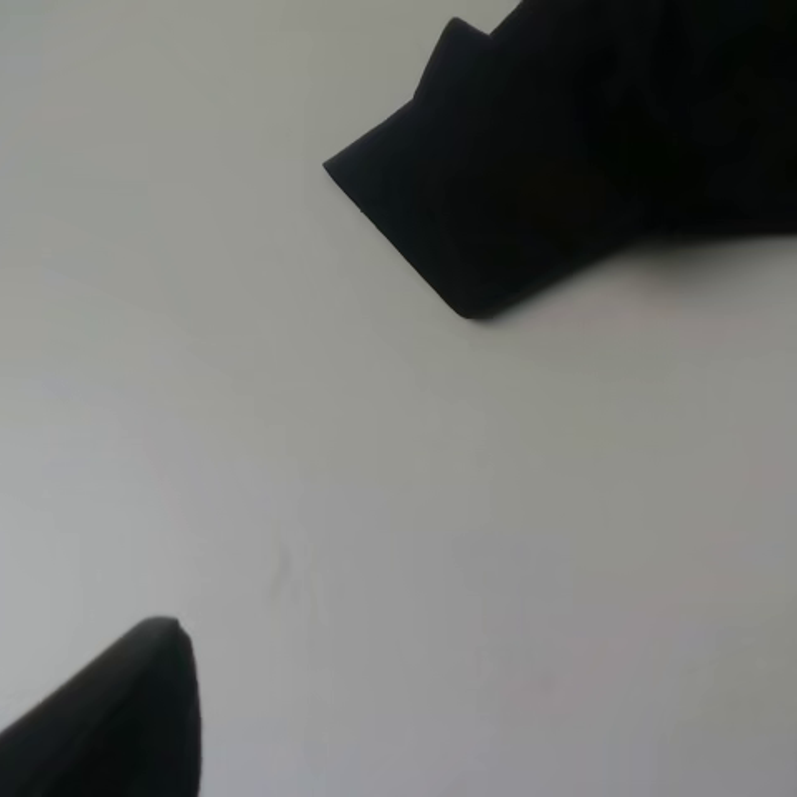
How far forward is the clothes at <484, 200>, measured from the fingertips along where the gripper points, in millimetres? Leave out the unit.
313
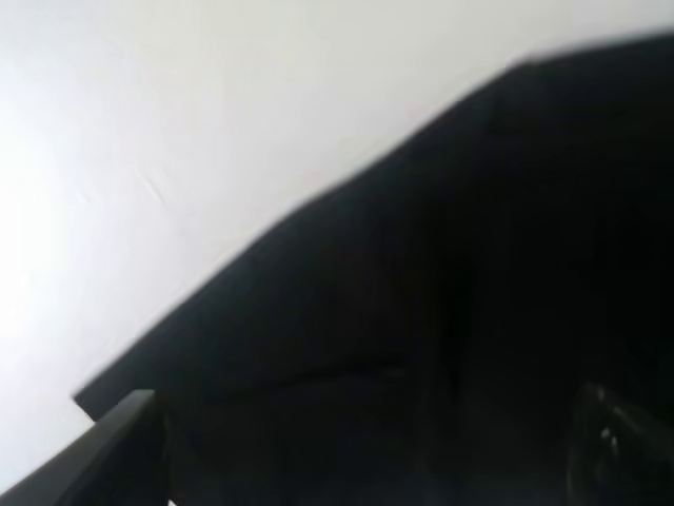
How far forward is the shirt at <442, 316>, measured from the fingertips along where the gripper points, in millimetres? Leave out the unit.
77
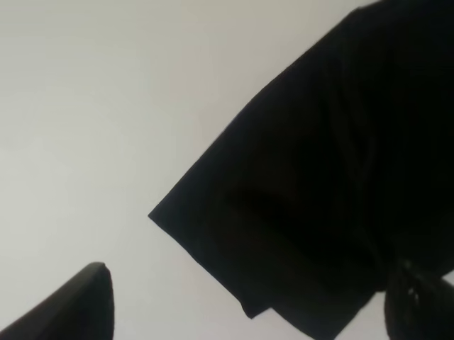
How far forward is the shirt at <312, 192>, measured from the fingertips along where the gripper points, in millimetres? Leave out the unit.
127
